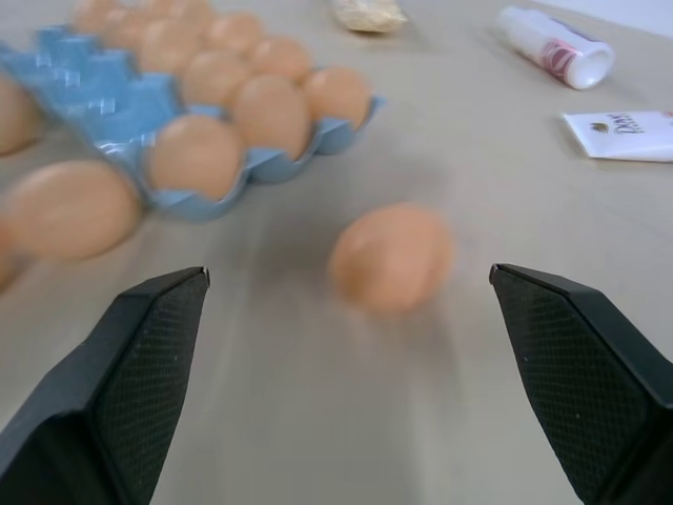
[request] Please tell me whether the spot at [137, 99] or the spot at [21, 293] is farther from the camera.
[reply] Farther: the spot at [137, 99]
[request] When you look at this photo, can you tell me which of the two, the spot at [95, 338] or the spot at [407, 215], is positioned farther away from the camera that took it?
[reply] That's the spot at [407, 215].
[request] The spot at [155, 193]: more than 400mm from the lens or not?
[reply] nope
[request] distance from camera to the spot at [454, 448]? (in mm)
[reply] Around 121mm.
[request] i need the depth for the spot at [38, 141]
(in mm)
[reply] Around 239mm.
[request] Report the point-to-point distance between the spot at [95, 338] and the spot at [137, 99]. (in mm)
[reply] I'd say 198mm.
